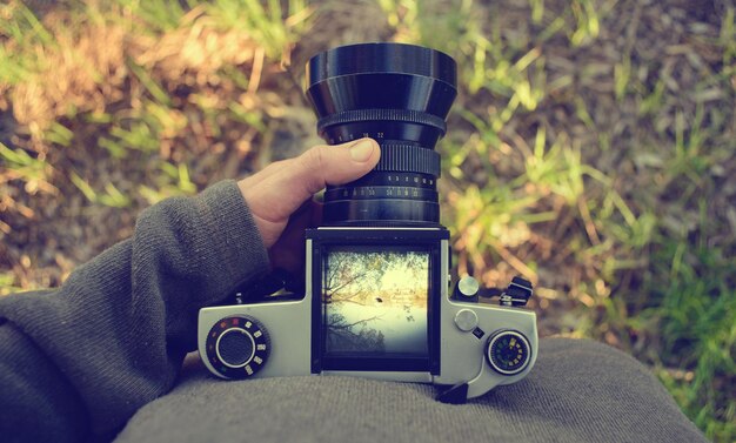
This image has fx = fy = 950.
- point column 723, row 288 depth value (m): 0.678
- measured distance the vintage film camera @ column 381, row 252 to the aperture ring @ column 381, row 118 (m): 0.070
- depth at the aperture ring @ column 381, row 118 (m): 0.492
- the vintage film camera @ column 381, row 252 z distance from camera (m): 0.479
